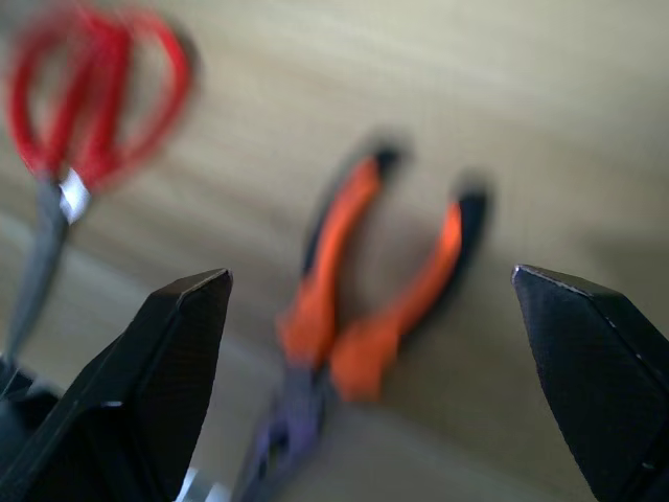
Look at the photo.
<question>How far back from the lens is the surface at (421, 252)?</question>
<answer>6.1 in</answer>
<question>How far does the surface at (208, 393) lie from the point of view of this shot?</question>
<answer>3.3 in</answer>
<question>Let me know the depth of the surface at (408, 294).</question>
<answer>6.1 in</answer>
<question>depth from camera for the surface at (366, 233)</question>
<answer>6.3 in</answer>
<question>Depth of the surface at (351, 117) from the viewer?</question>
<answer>6.7 in</answer>
